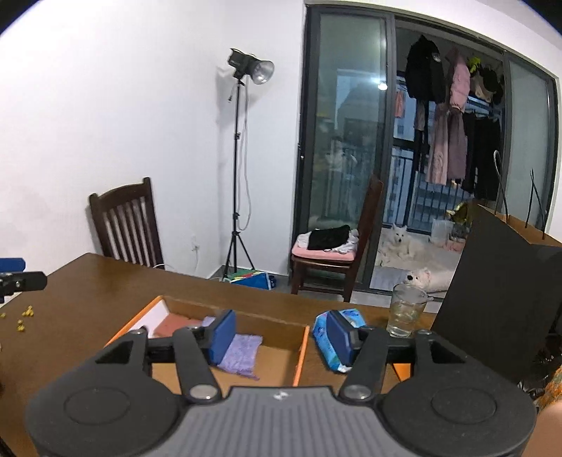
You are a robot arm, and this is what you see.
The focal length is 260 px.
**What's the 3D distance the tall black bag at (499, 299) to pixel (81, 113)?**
It's about 4 feet.

